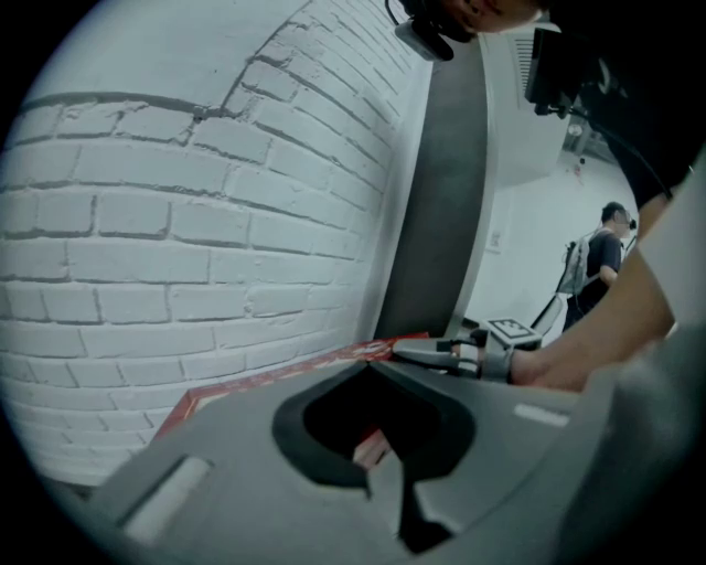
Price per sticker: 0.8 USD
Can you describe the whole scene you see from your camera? I see a white-painted brick wall on the left and a dark grey vertical panel beside it. A person in dark clothing leans in from the right, with a device strapped to their wrist, and another person wearing a backpack stands in the background. My grey gripper fills the bottom of the view, with a red patterned object just beyond it.
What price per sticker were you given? 0.8 USD
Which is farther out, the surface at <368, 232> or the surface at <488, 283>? the surface at <488, 283>
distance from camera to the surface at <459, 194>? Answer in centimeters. 35.2 cm
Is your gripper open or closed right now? Mostly closed, with a gap between the jaws
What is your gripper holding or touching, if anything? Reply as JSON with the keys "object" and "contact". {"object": "flat-looking item with a red patterned edge", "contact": "appears to be at the gripper tips, but a firm grip is not clear"}
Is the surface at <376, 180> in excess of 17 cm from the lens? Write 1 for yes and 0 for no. 1
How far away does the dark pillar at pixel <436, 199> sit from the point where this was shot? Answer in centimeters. 39.3 cm
